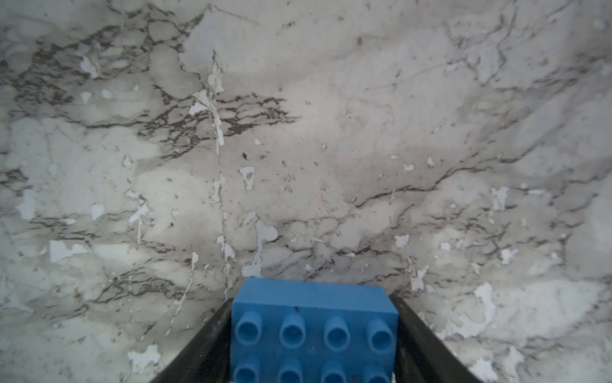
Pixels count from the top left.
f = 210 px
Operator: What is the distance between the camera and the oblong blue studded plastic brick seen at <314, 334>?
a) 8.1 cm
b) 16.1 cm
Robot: a
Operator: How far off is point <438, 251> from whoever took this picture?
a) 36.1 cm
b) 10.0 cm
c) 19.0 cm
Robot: b
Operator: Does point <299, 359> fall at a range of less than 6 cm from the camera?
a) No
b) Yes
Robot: a
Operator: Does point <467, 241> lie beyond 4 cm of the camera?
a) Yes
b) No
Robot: a
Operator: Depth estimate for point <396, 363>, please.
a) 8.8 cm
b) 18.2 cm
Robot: a
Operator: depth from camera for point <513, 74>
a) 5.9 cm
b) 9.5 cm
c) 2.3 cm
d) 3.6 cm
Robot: b
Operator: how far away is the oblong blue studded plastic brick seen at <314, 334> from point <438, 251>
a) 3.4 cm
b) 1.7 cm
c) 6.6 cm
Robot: c
